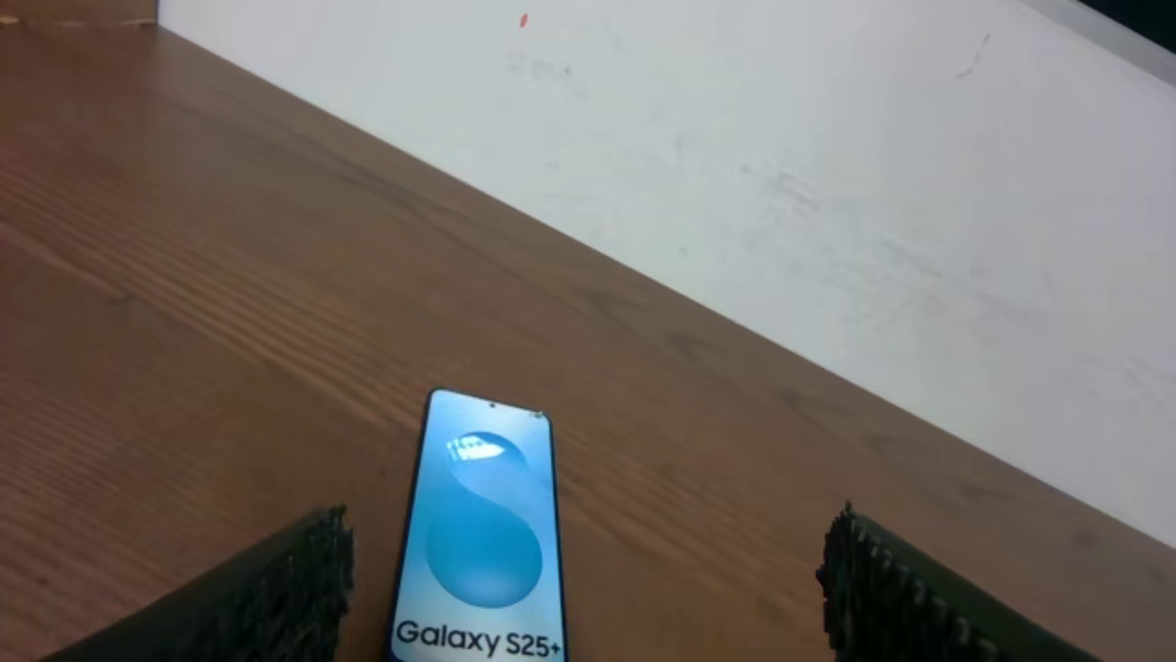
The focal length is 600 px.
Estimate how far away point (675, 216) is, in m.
0.60
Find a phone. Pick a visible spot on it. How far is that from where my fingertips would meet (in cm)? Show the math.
Where the fingertips would meet: pixel (586, 543), depth ≈ 9.5 cm
Phone: pixel (480, 576), depth ≈ 26.3 cm
Forward = object depth − fingertip depth = 26.3 − 9.5 = 16.8 cm
Right of the fingertips ≈ -4.9 cm
Down from the fingertips ≈ 7.4 cm
Straight-line distance = √(forward² + right² + down²) = √(16.8² + (-4.9)² + 7.4²) = 19.0 cm
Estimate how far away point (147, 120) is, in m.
0.46
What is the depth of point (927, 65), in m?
0.50
